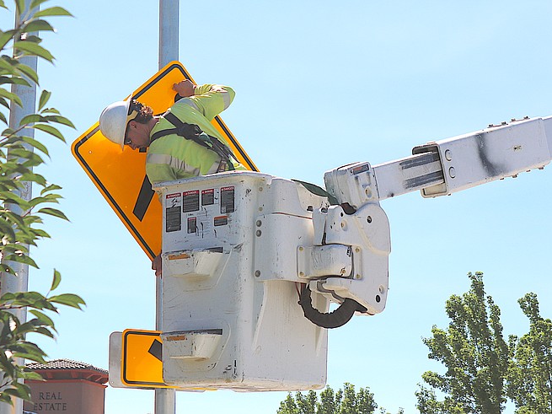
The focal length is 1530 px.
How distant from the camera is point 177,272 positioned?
31.4 ft

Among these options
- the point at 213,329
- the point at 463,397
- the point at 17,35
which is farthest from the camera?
the point at 463,397

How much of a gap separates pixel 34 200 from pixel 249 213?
11.1ft

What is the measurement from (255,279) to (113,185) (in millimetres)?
2066

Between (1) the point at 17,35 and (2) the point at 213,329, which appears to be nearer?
(1) the point at 17,35

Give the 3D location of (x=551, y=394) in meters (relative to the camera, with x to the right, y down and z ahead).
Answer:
(7.01, 4.76, 38.84)

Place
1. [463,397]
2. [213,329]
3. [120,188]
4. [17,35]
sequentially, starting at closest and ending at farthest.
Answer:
[17,35] → [213,329] → [120,188] → [463,397]

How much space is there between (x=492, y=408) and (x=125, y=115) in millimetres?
30132

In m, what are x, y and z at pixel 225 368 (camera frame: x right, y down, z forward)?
(-0.30, 0.97, 9.21)

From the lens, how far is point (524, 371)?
39689mm

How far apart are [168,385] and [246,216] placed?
126 cm

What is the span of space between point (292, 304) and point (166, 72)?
264cm

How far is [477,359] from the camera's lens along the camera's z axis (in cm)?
4100

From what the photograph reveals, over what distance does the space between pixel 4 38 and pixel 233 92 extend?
672 cm

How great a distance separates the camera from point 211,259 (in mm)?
9390

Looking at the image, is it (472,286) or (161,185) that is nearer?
(161,185)

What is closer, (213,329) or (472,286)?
(213,329)

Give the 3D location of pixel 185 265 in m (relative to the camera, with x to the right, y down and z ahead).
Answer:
(-0.56, 0.36, 9.48)

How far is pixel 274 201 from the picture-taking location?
9.52 metres

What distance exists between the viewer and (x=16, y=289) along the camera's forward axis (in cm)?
972

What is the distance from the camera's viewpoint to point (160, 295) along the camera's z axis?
435 inches

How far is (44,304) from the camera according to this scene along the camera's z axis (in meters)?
5.71

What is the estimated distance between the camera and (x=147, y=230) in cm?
1102
